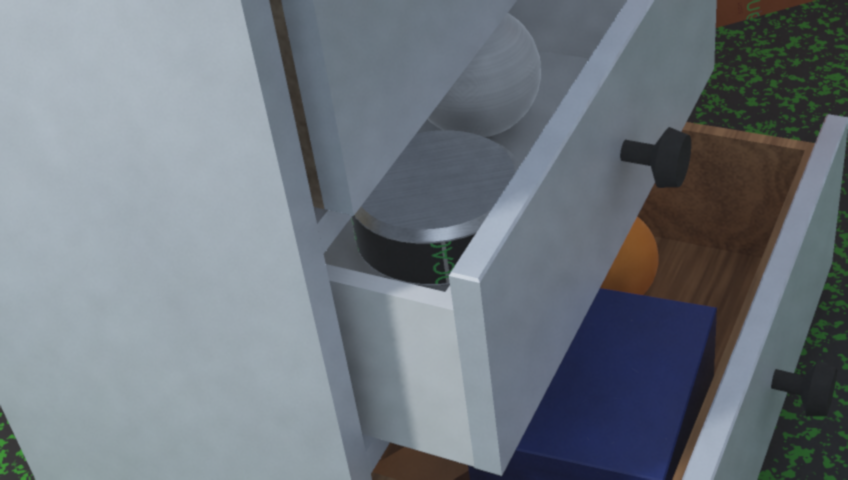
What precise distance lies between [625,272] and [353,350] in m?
0.257

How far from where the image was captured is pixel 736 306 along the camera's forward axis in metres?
0.758

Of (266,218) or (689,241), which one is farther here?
(689,241)

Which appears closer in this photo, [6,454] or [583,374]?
[583,374]

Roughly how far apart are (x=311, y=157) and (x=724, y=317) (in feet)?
1.217

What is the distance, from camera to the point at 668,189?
0.785 m

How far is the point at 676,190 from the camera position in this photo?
2.568ft

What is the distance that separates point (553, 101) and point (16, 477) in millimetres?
371

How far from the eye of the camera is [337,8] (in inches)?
16.68

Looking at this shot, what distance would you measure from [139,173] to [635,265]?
1.141 feet

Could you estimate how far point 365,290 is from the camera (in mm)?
491

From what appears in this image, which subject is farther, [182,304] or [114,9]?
[182,304]

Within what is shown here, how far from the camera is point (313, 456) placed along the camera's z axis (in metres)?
0.537

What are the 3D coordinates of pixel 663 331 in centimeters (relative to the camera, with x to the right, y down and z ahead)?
(11.5, 4.4, 62.7)

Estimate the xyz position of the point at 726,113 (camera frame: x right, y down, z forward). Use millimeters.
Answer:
(216, -90, 932)

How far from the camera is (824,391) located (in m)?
0.622

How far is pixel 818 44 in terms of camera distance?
38.83 inches
